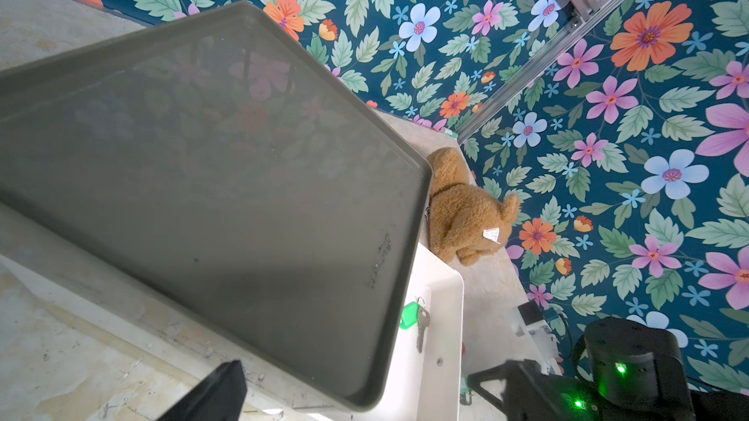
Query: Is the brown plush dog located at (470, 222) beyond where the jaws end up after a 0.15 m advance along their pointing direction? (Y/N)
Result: Y
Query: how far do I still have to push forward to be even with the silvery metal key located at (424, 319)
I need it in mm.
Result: 206 mm
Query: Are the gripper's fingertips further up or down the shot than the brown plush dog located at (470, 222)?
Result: down
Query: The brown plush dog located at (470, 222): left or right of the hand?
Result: right
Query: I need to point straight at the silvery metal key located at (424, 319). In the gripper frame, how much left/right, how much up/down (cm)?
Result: 6.2 cm right / 18.6 cm down
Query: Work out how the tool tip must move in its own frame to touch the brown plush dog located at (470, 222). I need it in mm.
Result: 164 mm right / 133 mm down / 365 mm forward
